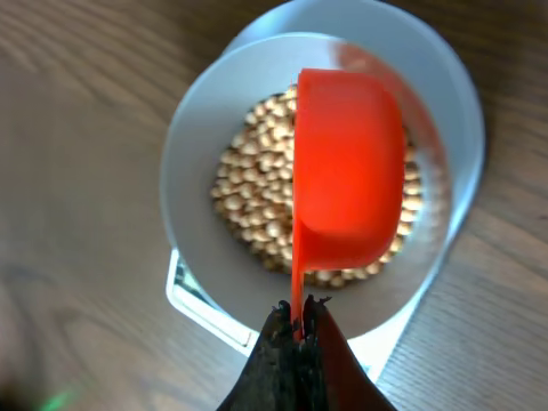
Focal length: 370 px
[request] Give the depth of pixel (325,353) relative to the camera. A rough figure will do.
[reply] roughly 3 inches
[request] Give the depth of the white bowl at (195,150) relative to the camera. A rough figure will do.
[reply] roughly 7 inches
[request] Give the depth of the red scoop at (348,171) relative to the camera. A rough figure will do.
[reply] roughly 4 inches
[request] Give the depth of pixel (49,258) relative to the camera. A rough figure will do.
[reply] roughly 14 inches
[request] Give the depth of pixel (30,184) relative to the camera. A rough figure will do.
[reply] roughly 14 inches
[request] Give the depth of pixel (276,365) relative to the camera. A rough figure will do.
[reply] roughly 3 inches
